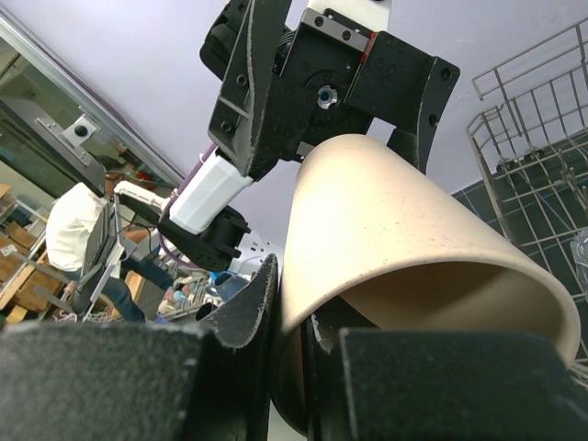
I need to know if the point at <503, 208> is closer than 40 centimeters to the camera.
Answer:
nope
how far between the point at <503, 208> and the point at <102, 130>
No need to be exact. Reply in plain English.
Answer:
Between the point at <503, 208> and the point at <102, 130>, the distance is 81 centimeters.
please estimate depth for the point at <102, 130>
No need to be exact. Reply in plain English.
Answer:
The depth of the point at <102, 130> is 72 centimeters.
